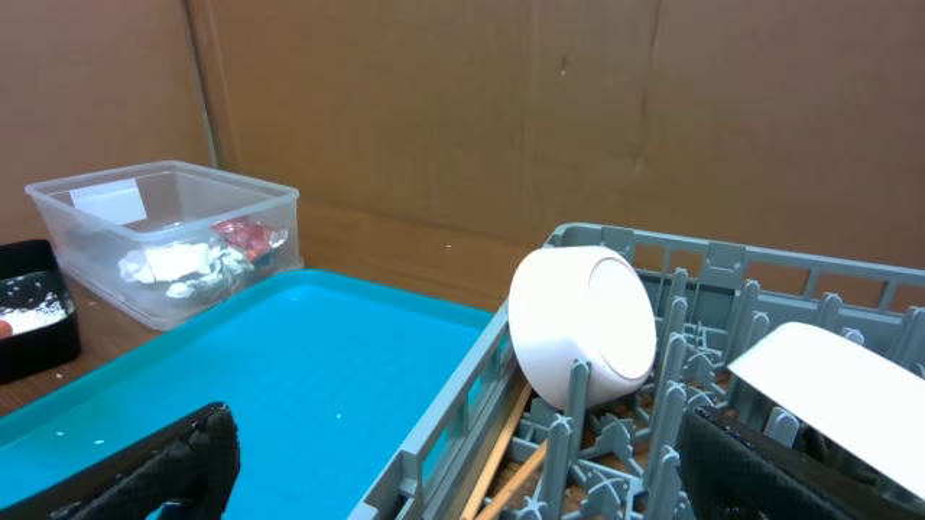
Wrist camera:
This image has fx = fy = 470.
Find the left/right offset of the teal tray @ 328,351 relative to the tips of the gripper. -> 0.122 metres left, roughly.
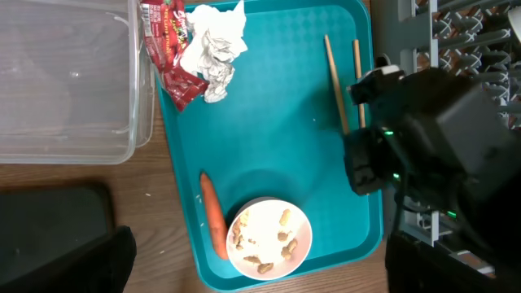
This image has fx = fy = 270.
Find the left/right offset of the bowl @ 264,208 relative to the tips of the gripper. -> 0.006 metres right, roughly.
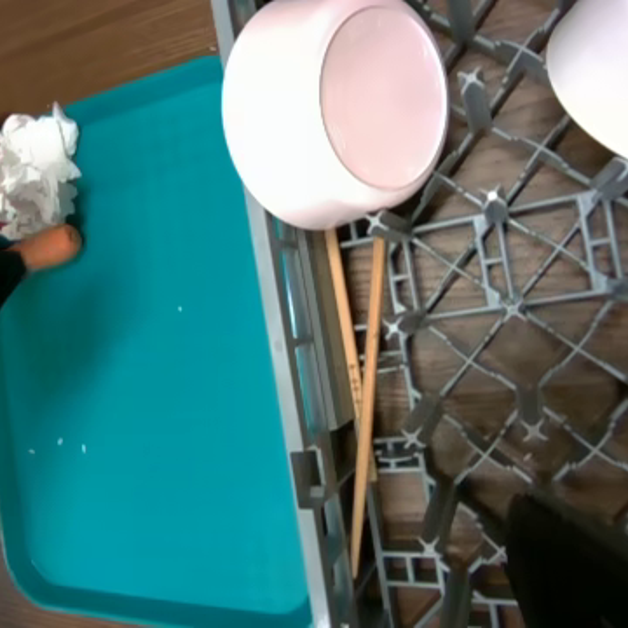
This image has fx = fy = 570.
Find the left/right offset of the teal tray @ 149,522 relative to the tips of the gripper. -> 0.073 metres left, roughly.
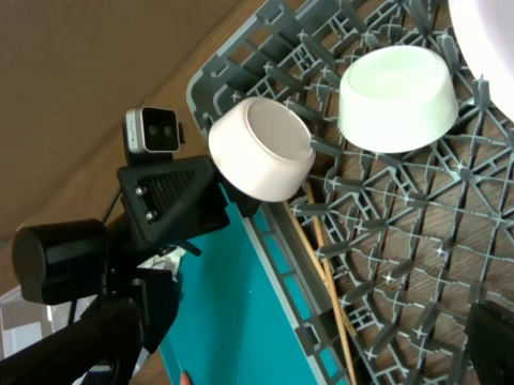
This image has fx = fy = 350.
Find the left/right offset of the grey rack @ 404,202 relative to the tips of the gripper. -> 0.113 metres right, roughly.
